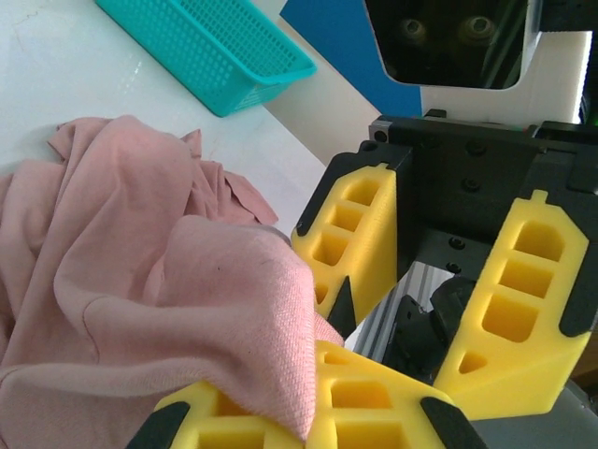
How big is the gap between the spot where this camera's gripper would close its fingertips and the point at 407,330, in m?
0.427

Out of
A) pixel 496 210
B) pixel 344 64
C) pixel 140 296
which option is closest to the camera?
pixel 496 210

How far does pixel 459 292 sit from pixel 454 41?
37.4 cm

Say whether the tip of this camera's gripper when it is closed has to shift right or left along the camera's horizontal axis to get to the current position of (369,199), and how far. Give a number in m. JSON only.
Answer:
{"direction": "right", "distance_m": 0.023}

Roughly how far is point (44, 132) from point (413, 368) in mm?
497

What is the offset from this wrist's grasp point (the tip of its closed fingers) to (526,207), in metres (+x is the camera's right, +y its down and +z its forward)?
(0.063, -0.040, 0.010)

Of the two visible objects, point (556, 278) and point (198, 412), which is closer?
point (198, 412)

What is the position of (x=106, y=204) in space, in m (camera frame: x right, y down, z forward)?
(-0.165, -0.017, 0.312)

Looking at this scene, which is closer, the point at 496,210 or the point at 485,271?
the point at 485,271

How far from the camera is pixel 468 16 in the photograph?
9.6 cm

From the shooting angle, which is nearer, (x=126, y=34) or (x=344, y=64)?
(x=126, y=34)

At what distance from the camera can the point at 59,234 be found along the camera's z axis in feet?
0.850

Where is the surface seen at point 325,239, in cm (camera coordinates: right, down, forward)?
(0.9, 0.5, 12.4)

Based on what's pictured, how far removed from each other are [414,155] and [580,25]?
0.201 ft

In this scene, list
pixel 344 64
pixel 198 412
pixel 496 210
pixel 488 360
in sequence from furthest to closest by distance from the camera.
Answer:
1. pixel 344 64
2. pixel 496 210
3. pixel 488 360
4. pixel 198 412

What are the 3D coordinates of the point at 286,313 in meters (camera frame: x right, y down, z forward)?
(-0.002, 0.017, 0.069)

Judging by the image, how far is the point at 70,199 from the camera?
28.6 centimetres

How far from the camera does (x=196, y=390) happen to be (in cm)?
6.8

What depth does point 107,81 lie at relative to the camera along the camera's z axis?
47.3 cm

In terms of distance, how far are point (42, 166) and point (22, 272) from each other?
0.331 ft

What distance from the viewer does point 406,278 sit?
0.619 m

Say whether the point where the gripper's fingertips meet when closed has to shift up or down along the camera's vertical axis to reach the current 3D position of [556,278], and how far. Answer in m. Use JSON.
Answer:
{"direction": "up", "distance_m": 0.021}

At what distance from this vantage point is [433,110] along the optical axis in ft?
0.491

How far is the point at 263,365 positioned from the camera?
6.3 cm

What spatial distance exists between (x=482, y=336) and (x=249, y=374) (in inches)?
2.35

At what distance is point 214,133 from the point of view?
0.547 meters

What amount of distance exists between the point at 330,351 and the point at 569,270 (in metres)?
0.063
